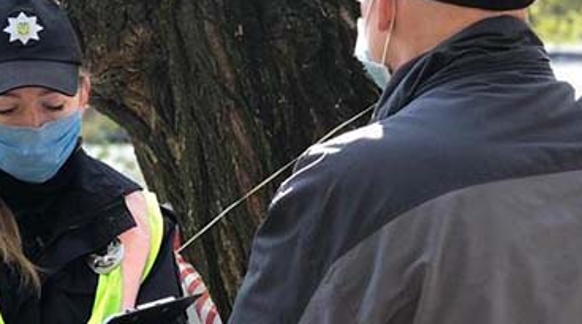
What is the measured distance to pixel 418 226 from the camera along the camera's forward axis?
1776 mm

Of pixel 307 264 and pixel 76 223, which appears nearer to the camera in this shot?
pixel 307 264

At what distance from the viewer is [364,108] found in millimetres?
3300

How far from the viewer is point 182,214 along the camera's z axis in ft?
11.3

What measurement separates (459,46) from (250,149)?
141cm

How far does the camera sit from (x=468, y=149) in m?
1.81

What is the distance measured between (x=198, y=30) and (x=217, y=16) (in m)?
0.07

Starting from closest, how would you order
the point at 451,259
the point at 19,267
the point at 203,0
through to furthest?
1. the point at 451,259
2. the point at 19,267
3. the point at 203,0

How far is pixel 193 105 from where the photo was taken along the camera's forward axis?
3320 millimetres

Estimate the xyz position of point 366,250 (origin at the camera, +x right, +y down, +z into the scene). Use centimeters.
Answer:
(11, 13, 179)

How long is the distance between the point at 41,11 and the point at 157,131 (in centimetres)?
103

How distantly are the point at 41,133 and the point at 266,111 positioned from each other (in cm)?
101

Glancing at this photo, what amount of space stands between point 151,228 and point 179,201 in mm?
1057

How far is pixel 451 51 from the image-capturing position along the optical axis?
194cm

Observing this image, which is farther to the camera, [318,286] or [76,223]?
[76,223]

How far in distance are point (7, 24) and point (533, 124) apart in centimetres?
106

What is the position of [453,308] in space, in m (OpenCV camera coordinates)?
(0.23, 0.21, 1.79)

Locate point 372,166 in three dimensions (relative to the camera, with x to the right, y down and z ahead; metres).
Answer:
(0.12, 0.01, 1.79)

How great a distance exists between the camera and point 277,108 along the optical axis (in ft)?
10.8

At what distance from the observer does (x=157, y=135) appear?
3431mm

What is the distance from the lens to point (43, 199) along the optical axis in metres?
2.41

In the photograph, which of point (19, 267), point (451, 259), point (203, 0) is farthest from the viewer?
point (203, 0)

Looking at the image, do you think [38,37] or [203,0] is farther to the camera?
[203,0]
